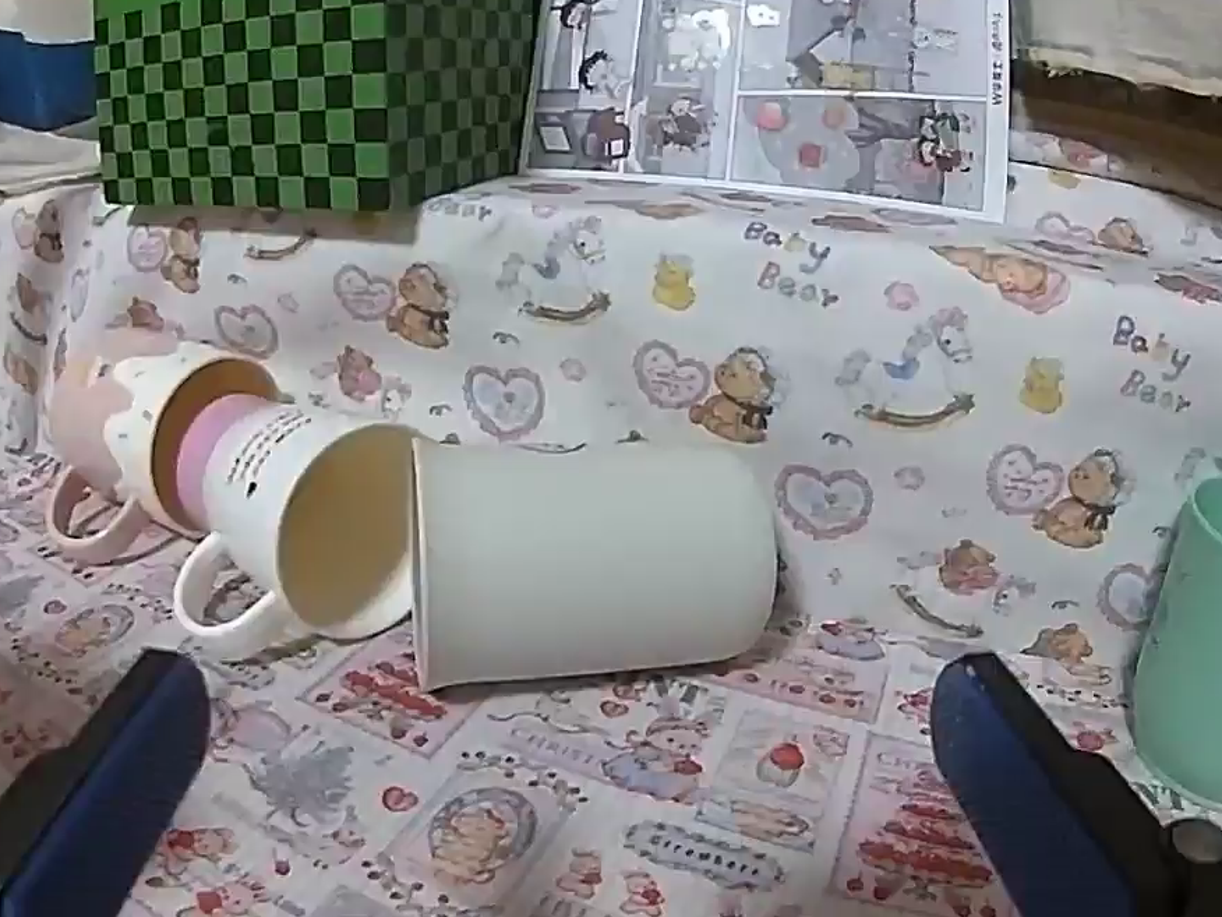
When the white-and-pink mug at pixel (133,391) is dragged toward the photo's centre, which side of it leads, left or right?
right
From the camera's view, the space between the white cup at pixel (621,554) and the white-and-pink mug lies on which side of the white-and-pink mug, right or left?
right
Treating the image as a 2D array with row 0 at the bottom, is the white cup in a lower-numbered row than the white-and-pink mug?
yes
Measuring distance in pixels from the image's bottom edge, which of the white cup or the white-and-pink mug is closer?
the white cup
